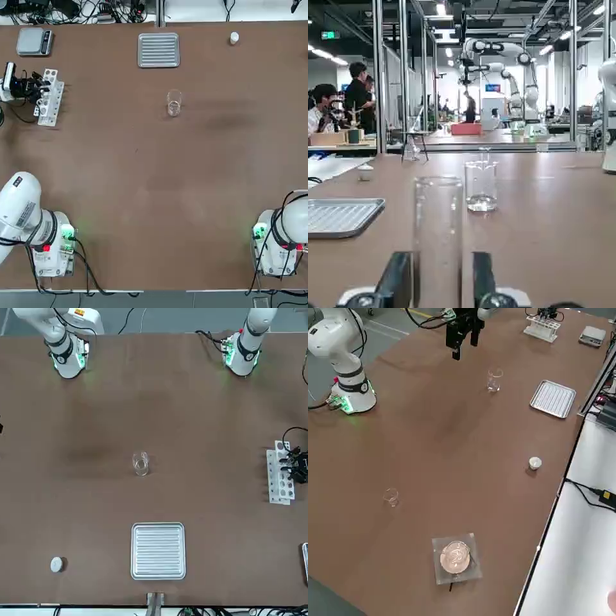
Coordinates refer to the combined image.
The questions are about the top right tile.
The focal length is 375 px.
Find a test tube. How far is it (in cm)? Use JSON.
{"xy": [438, 271], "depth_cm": 13.3}
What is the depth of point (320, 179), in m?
1.222
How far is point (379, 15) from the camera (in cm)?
196.2
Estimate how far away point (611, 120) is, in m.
1.250
